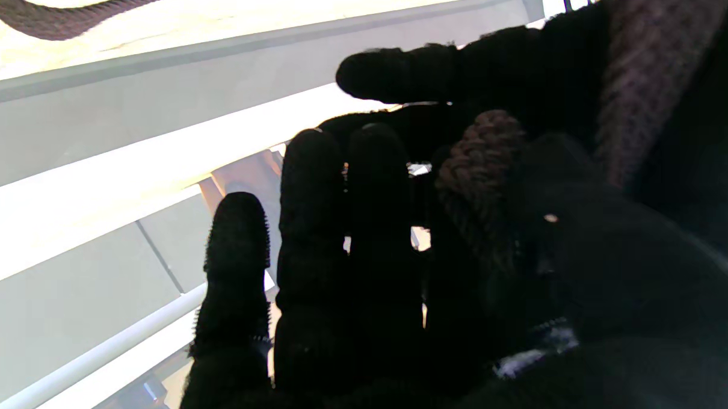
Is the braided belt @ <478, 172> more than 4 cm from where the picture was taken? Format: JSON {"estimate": true}
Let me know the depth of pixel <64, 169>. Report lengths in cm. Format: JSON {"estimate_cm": 29.9}
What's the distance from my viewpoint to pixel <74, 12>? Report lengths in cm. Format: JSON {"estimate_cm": 17.3}
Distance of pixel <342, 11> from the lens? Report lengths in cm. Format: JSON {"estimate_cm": 46.9}
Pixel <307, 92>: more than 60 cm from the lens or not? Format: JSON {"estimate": false}
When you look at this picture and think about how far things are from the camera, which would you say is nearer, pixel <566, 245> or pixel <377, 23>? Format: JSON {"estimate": "pixel <566, 245>"}
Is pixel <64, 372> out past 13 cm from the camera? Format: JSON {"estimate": true}
